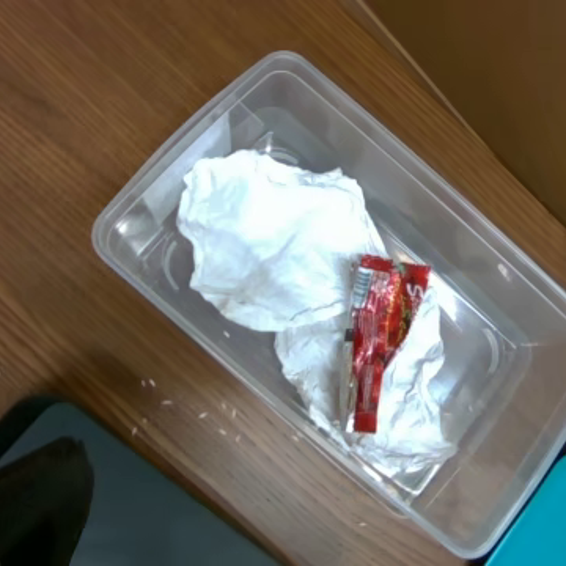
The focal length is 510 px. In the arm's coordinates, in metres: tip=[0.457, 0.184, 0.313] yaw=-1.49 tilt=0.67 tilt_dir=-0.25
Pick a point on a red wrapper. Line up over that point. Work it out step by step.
Red wrapper: at (376, 337)
Spot straight below the gripper: (234, 393)
Offset right in the image ~ 0.102 m
Offset up in the image ~ 0.044 m
Image right, in the arm's axes = (cos(yaw), sin(yaw)) = (cos(-1.49), sin(-1.49)) = (0.081, -0.997)
Image up, in the arm's axes = (-sin(yaw), cos(yaw)) = (0.997, 0.081)
Move = offset right * image right + offset up * image up = 0.102 * (0.081, -0.997) + 0.044 * (0.997, 0.081) = (0.052, -0.098) m
New position = tip + move = (0.457, 0.184) + (0.052, -0.098) = (0.509, 0.086) m
Distance to move = sqrt(0.052**2 + (-0.098)**2) = 0.111 m
Lined up already (within 0.02 m)? 0.111 >= 0.02, so no
